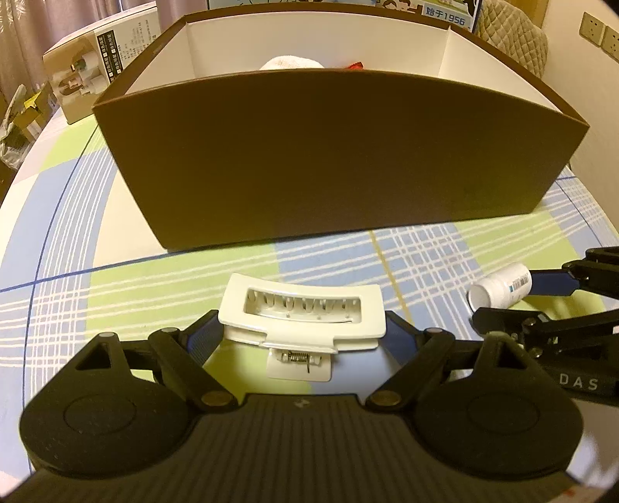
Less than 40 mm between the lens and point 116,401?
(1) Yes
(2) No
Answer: (2)
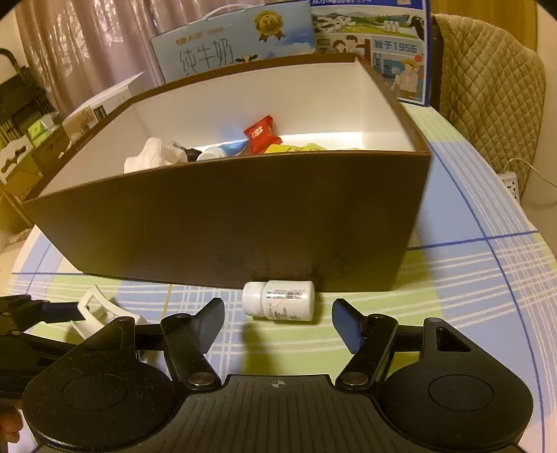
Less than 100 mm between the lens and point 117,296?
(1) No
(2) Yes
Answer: (1)
